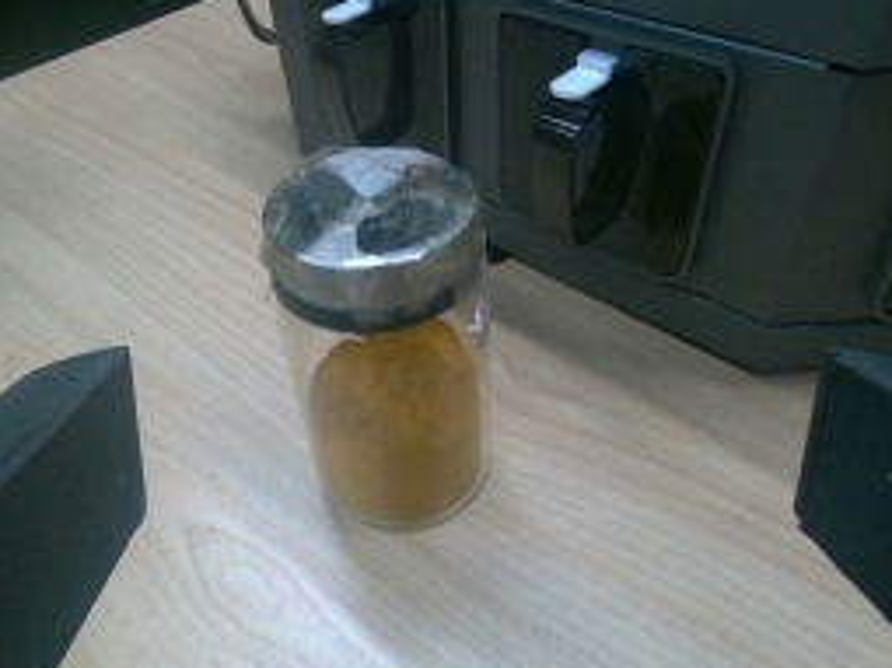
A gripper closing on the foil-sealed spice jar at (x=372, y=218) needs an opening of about 5cm.
